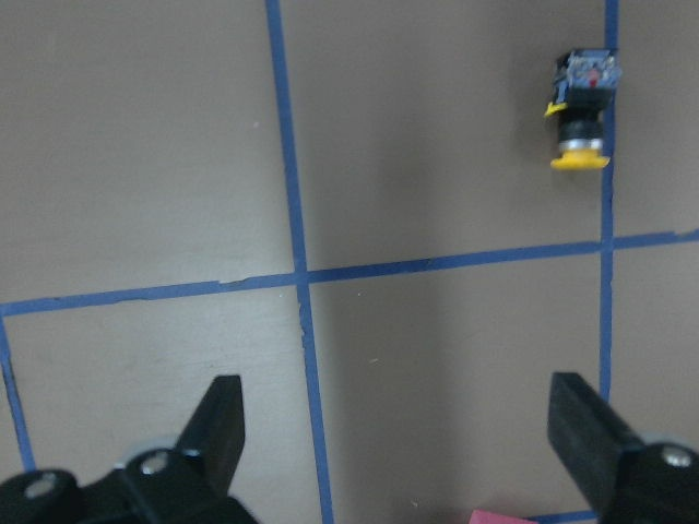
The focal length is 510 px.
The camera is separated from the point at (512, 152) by 380 millimeters.
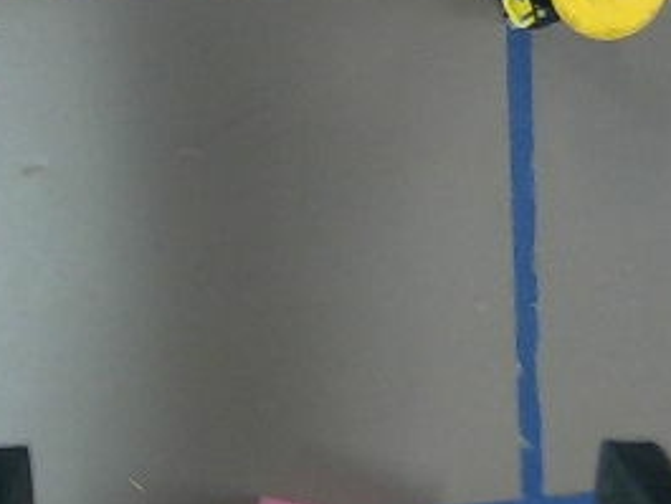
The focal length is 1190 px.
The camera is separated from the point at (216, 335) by 467 millimeters.
